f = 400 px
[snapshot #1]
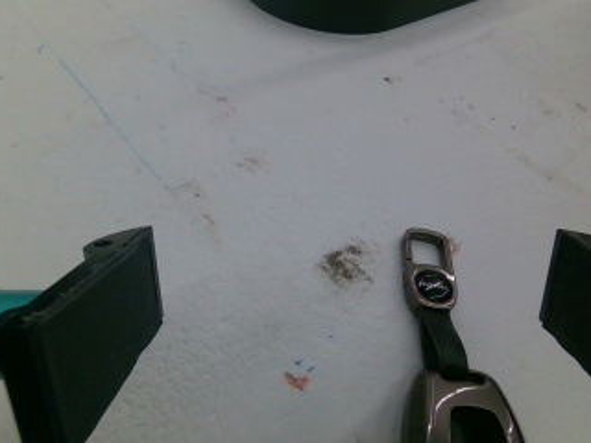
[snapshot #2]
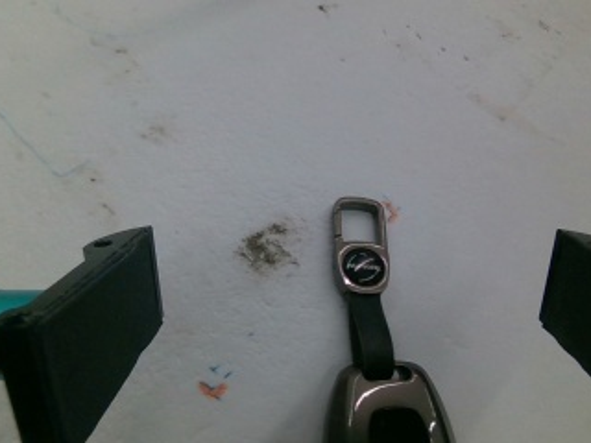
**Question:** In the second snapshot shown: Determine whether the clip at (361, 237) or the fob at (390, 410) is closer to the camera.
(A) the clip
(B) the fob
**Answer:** B

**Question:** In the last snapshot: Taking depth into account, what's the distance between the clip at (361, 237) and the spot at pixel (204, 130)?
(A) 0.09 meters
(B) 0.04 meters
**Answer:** A

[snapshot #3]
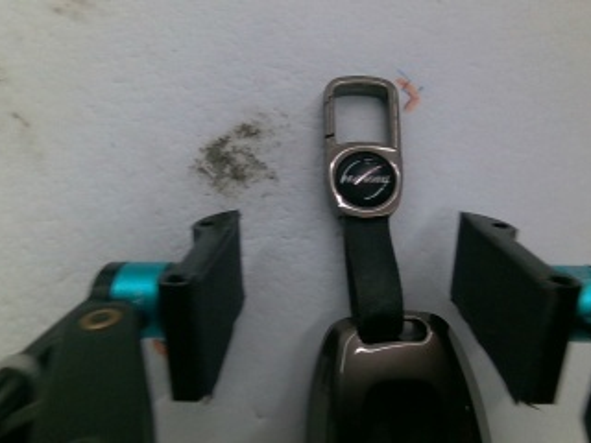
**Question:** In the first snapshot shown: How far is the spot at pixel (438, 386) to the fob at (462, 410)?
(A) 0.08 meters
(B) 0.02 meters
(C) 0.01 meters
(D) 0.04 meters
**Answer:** C

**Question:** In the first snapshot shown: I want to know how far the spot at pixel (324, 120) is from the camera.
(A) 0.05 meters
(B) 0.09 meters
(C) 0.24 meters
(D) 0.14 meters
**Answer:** C

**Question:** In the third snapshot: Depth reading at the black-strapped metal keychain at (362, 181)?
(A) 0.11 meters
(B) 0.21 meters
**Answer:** A

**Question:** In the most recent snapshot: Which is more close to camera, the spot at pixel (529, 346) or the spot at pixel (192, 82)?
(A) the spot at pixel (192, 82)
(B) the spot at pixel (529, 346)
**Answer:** B

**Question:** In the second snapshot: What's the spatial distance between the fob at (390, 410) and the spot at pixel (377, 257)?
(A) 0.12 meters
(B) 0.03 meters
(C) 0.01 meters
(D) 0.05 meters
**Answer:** D

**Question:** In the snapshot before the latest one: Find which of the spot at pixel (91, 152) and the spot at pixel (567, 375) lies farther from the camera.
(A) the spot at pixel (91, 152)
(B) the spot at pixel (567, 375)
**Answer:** A

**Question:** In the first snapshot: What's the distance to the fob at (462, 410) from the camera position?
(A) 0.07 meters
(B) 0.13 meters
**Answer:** B

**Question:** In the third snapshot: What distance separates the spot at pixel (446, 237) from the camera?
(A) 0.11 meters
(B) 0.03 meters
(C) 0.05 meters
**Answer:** A

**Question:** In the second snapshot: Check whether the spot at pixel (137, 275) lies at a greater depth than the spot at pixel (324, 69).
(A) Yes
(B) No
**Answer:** B

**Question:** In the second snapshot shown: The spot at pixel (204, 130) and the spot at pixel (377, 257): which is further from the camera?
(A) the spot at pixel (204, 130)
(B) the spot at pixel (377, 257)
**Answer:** A

